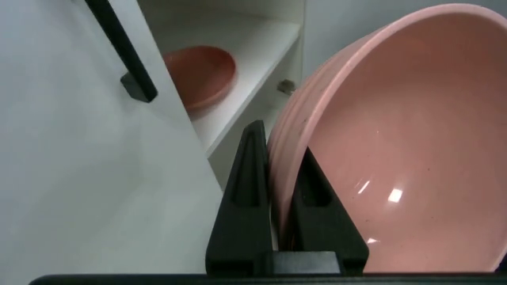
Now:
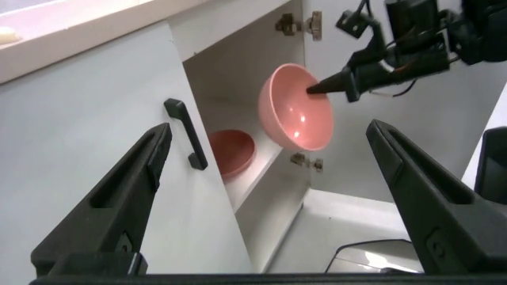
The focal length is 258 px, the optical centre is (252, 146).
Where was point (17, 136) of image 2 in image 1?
out of view
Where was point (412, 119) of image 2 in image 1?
hidden
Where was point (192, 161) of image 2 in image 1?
[129, 87]
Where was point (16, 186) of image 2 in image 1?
out of view
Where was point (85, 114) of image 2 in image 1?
out of view
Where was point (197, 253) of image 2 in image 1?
[155, 214]
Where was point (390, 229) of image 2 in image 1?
hidden
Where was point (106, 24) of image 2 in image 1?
out of view
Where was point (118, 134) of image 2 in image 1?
out of view
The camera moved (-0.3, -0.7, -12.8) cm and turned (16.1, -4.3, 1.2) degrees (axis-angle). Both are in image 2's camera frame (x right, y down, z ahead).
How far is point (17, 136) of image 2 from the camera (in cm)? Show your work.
Match in image 1: out of view, so can't triangulate
Depth ~ 18.6 cm
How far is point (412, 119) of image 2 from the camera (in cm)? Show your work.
Match in image 1: hidden, so can't triangulate
Depth ~ 61.9 cm
